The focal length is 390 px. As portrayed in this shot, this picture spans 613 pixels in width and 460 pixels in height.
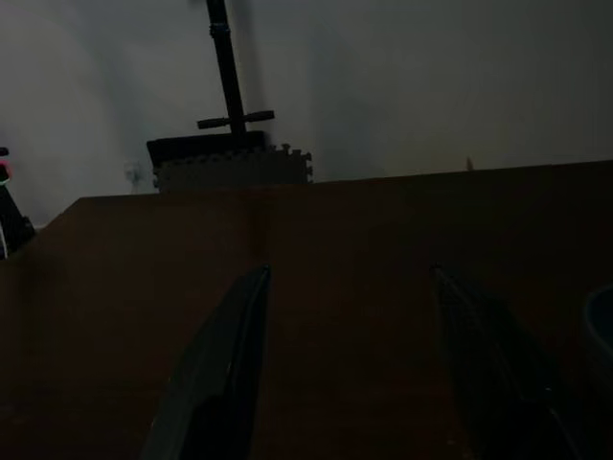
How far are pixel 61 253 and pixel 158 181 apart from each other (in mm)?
865

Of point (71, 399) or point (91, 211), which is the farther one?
point (91, 211)

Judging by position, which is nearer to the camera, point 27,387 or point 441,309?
point 441,309

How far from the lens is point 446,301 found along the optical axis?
0.100m

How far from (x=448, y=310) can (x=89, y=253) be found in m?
0.458

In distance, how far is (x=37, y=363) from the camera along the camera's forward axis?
0.291 meters

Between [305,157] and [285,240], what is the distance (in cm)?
81.6

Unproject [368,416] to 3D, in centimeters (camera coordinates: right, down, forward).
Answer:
(3.8, 12.3, 24.8)

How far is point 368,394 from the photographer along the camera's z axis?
10.33 inches

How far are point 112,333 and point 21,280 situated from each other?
0.160 m

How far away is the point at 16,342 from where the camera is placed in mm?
312

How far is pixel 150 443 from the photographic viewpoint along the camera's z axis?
0.062 metres

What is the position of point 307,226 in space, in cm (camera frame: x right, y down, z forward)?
(-0.2, 0.2, 46.2)

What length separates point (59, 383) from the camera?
288 millimetres

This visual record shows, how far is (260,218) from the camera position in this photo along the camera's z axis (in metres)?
0.486

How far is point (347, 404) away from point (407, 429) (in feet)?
0.130

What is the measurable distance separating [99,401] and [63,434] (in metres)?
0.026

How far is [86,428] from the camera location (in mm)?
257

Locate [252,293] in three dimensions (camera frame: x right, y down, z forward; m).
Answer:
(-0.014, 0.017, 0.094)

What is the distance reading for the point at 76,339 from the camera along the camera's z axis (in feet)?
1.063

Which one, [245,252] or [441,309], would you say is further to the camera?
[245,252]

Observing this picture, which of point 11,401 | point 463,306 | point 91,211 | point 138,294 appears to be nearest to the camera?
point 463,306

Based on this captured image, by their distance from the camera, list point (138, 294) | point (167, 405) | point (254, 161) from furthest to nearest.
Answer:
1. point (254, 161)
2. point (138, 294)
3. point (167, 405)
